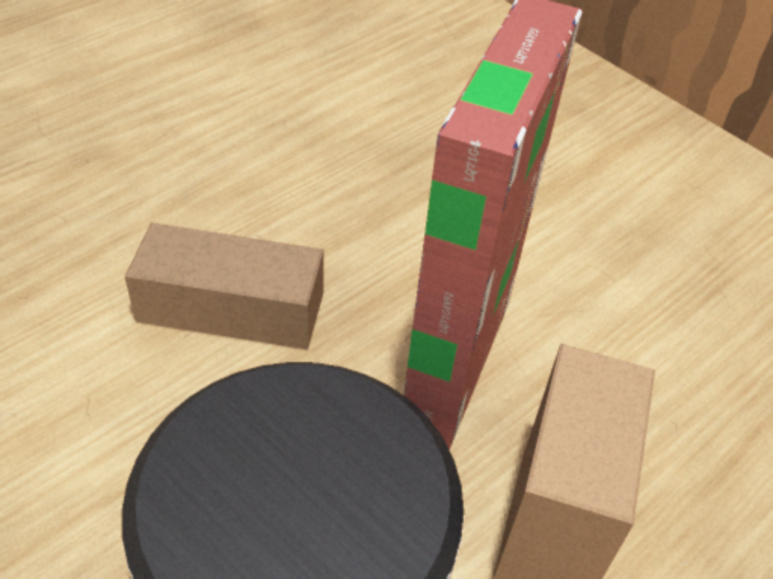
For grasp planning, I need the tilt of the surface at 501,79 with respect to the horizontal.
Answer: 0°
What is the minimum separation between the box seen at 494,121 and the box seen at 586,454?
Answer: 2.1 centimeters
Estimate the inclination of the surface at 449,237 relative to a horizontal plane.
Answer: 90°
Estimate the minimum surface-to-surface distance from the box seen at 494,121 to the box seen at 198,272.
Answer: 3.9 centimeters
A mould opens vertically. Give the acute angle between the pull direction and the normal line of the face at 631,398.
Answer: 0°
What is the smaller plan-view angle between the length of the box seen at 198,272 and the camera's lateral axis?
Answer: 9°
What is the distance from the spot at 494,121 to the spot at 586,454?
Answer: 8.0 centimeters
